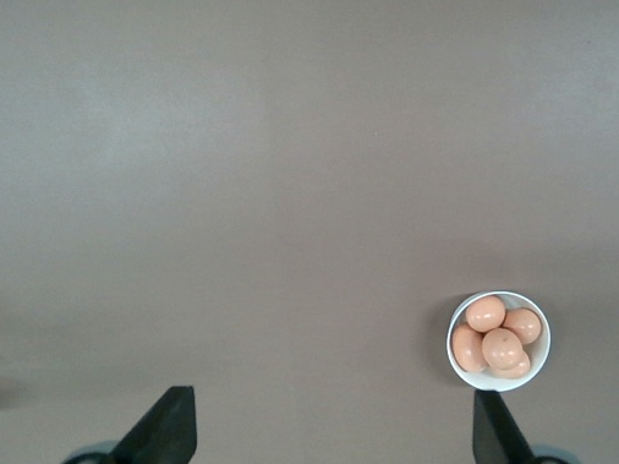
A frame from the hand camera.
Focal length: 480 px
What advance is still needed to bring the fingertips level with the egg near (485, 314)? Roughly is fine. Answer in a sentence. It's 14 in.
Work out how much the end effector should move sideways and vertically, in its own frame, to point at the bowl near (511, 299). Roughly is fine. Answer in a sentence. You'd move 7 in to the right and 3 in down.
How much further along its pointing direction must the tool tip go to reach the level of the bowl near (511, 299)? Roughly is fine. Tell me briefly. 15 in.
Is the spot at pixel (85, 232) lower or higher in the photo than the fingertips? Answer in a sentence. In the photo, the spot at pixel (85, 232) appears higher than the fingertips.
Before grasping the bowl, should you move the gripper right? Yes
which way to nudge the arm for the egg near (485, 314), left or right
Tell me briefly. Confirmed: right.
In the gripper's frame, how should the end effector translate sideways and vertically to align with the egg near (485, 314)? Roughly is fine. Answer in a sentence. To line the gripper up with the egg near (485, 314) in its own frame, it should move 6 in to the right and 3 in down.
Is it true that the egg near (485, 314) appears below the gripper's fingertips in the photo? No.
